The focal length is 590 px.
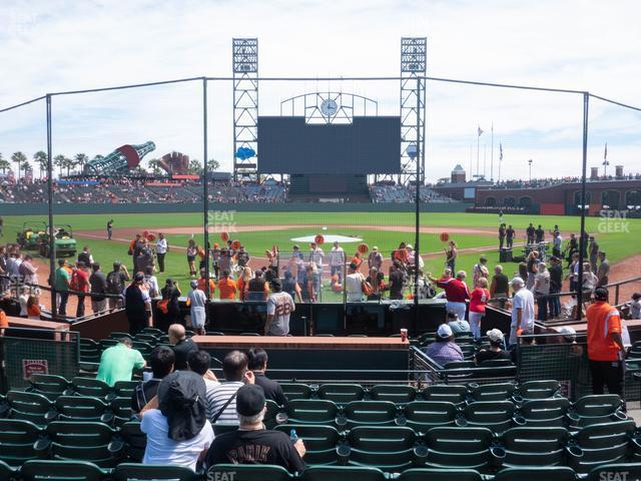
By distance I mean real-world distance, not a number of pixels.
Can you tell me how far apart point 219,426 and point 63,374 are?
4.82m

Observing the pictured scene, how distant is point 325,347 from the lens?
918 cm

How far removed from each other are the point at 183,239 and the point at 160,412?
3688 cm

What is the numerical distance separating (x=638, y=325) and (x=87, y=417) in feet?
29.4

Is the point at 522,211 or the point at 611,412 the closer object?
the point at 611,412

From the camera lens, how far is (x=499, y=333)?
8.23 metres

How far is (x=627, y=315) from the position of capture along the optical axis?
13148mm

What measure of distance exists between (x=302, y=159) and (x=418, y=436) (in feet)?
221

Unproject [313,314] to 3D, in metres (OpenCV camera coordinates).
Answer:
(-0.14, 1.63, 13.08)

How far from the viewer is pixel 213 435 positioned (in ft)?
13.7

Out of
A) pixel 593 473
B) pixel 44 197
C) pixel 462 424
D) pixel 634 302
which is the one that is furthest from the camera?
pixel 44 197

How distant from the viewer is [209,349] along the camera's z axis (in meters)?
9.28

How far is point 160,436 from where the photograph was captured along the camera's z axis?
3.97 meters

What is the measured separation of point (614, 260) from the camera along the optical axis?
28.9 meters

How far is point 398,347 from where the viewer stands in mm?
9141

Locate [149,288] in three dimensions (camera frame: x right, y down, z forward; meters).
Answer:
(-4.33, 1.21, 15.02)

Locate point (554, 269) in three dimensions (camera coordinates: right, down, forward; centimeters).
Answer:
(649, 79, 1641)

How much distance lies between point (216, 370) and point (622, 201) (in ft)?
213

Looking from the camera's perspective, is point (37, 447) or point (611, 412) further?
point (611, 412)

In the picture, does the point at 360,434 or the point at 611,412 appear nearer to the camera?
the point at 360,434

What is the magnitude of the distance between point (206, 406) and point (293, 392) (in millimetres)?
2439

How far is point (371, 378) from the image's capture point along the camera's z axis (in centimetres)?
915

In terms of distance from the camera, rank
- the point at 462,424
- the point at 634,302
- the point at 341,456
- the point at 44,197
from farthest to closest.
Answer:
1. the point at 44,197
2. the point at 634,302
3. the point at 462,424
4. the point at 341,456
